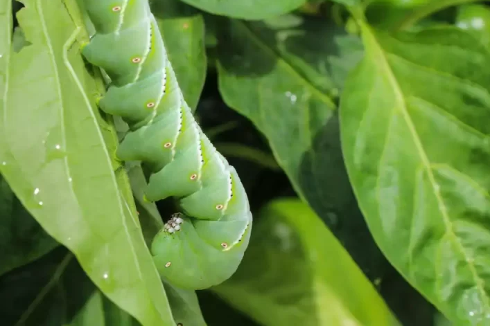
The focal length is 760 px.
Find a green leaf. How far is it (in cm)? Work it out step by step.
Location: (299, 113)
Opposite edges: (262, 23), (373, 277)
Apparent size = √((373 - 262)² + (277 - 23)²) = 277 px
Real size ≈ 6.2 cm
Depth = focal length × real size / apparent size = 760 × 6.2 / 277 = 17.0 cm
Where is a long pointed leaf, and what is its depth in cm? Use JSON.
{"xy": [445, 172], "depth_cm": 15.5}
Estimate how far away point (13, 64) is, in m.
0.117
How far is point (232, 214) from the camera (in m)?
0.139
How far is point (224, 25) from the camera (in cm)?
17.9
